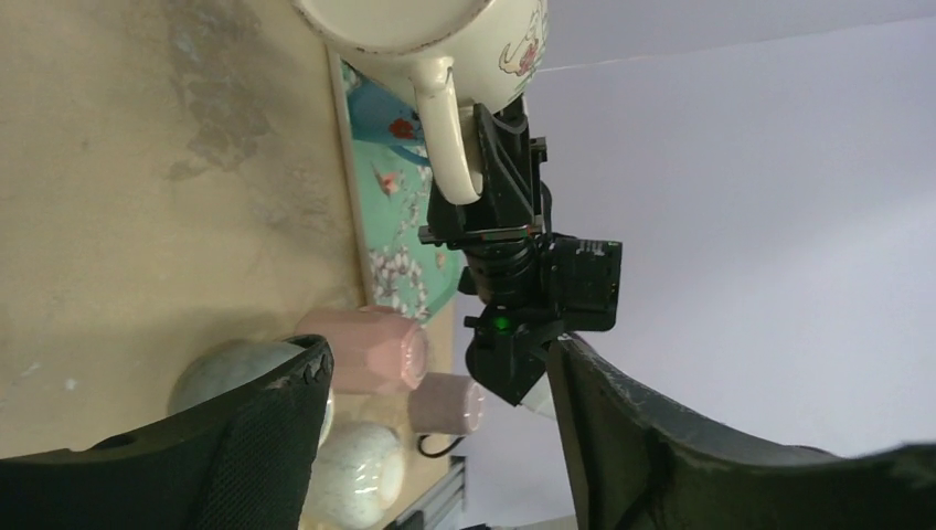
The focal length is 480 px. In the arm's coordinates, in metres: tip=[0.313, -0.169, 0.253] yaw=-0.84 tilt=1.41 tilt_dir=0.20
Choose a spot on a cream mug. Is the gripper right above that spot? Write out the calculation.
Cream mug: at (449, 52)
Going straight down, the gripper lands: left of the image
Offset right in the image ≈ 0.011 m
Offset up in the image ≈ 0.112 m
Image right, in the arm's axes = (cos(yaw), sin(yaw)) = (cos(-0.84), sin(-0.84)) = (0.667, -0.745)
Image up, in the arm's axes = (-sin(yaw), cos(yaw)) = (0.745, 0.667)
Move = offset right · image right + offset up · image up = 0.011 · (0.667, -0.745) + 0.112 · (0.745, 0.667) = (0.091, 0.067) m
Goal = tip + move = (0.313, -0.169) + (0.091, 0.067) = (0.404, -0.102) m
Distance to move = √(0.091² + 0.067²) = 0.113 m
Lined up (within 0.02 m)? 0.113 ≥ 0.02, so no
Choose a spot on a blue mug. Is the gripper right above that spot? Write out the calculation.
Blue mug: at (384, 120)
Going straight down, the gripper lands: left of the image
Offset right in the image ≈ 0.260 m
Offset up in the image ≈ 0.239 m
Image right, in the arm's axes = (cos(yaw), sin(yaw)) = (cos(-0.84), sin(-0.84)) = (0.667, -0.745)
Image up, in the arm's axes = (-sin(yaw), cos(yaw)) = (0.745, 0.667)
Move = offset right · image right + offset up · image up = 0.260 · (0.667, -0.745) + 0.239 · (0.745, 0.667) = (0.351, -0.034) m
Goal = tip + move = (0.313, -0.169) + (0.351, -0.034) = (0.664, -0.203) m
Distance to move = √(0.351² + (-0.034)²) = 0.353 m
Lined up (within 0.02 m)? 0.353 ≥ 0.02, so no
